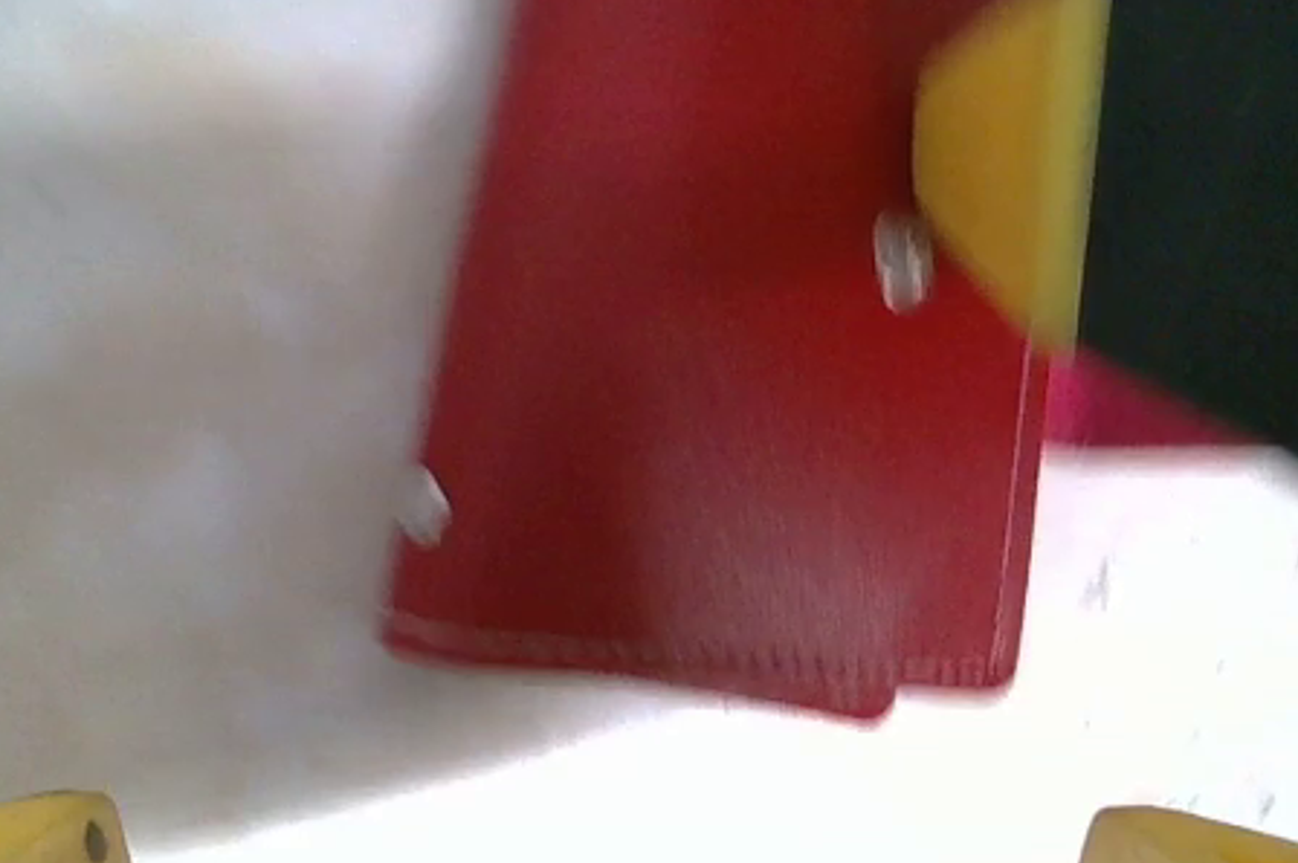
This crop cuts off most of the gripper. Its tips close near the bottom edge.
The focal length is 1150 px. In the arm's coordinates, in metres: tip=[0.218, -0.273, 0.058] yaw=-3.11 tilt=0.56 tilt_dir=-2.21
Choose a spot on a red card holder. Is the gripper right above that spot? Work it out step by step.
Red card holder: at (719, 467)
Where the gripper would land: (462, 712)
Offset right in the picture: about 0.024 m
Offset up in the picture: about 0.030 m
Picture right, in the arm's axes = (cos(yaw), sin(yaw)) = (cos(-3.11), sin(-3.11)) = (-1.000, -0.032)
Picture up, in the arm's axes = (-sin(yaw), cos(yaw)) = (0.032, -1.000)
Move = offset right * picture right + offset up * picture up = 0.024 * (-1.000, -0.032) + 0.030 * (0.032, -1.000) = (-0.023, -0.031) m
Target = tip + move = (0.218, -0.273) + (-0.023, -0.031) = (0.195, -0.304) m
Distance to move = sqrt((-0.023)^2 + (-0.031)^2) = 0.039 m
Lined up (within 0.02 m)? 0.039 >= 0.02, so no
